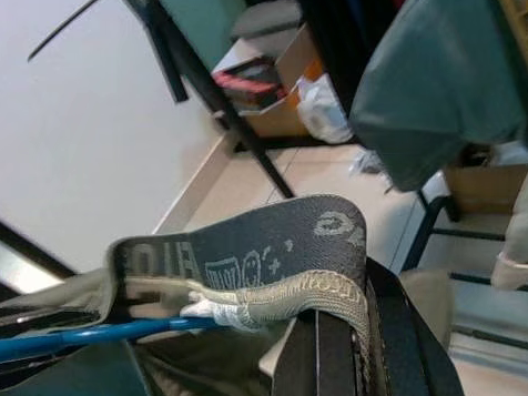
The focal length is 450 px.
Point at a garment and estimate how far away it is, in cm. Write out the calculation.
Location: (447, 82)
Opposite edges: (353, 105), (514, 38)
Apparent span = √((514 - 353)² + (105 - 38)²) = 174 px
True span ≈ 10.4 cm
Distance = focal length · true span / apparent span = 450 · 10.4 / 174 = 26.9 cm
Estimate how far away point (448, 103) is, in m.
0.30
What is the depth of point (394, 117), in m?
0.30
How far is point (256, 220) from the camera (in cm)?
11.6
